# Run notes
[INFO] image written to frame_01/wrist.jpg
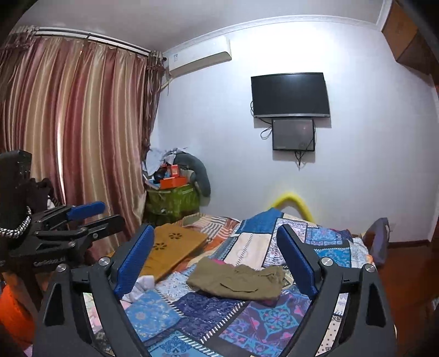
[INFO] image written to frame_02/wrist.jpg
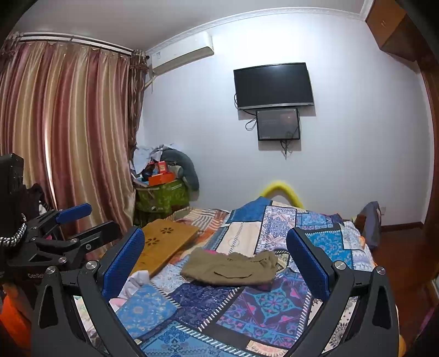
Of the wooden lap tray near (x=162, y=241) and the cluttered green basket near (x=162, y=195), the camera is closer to the wooden lap tray.
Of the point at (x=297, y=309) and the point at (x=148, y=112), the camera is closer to the point at (x=297, y=309).
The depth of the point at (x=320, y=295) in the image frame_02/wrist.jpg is 0.07 meters.
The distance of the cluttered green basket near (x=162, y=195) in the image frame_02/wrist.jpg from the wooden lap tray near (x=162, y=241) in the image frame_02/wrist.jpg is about 0.87 meters.
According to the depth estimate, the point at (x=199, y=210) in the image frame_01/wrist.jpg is 2.10 meters from the camera.
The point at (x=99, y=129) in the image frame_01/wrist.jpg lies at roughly 1.37 meters from the camera.
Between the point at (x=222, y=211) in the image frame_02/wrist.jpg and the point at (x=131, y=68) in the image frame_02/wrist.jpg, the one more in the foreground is the point at (x=222, y=211) in the image frame_02/wrist.jpg.
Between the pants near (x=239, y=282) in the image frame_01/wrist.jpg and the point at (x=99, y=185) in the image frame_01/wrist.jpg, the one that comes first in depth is the pants near (x=239, y=282) in the image frame_01/wrist.jpg.
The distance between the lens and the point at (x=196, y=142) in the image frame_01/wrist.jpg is 1.95 meters.
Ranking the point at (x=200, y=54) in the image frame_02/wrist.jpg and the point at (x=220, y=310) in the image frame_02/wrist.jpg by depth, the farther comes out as the point at (x=200, y=54) in the image frame_02/wrist.jpg.
